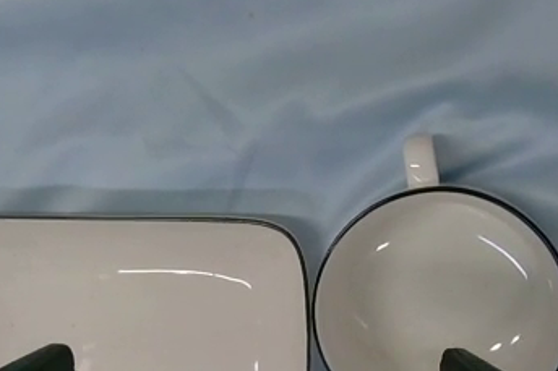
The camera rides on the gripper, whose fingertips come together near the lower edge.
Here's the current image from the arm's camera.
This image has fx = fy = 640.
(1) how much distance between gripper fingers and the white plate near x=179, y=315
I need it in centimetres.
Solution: 18.6 centimetres
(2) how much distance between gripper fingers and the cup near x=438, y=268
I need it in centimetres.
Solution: 17.3 centimetres
